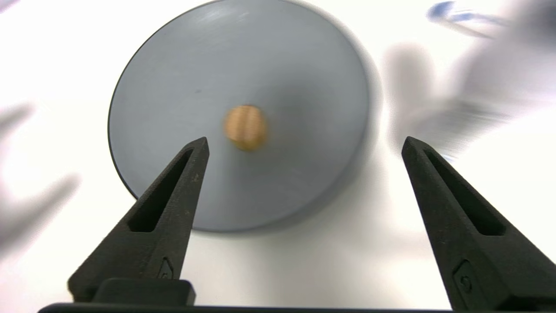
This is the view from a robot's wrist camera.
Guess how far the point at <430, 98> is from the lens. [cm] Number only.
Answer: 24.9
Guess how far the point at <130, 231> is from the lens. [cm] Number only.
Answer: 7.9
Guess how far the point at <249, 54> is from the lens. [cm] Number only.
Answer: 27.5
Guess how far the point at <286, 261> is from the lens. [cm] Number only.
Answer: 20.5
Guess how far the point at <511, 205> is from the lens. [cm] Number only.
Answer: 21.0
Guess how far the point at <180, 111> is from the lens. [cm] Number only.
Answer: 26.3
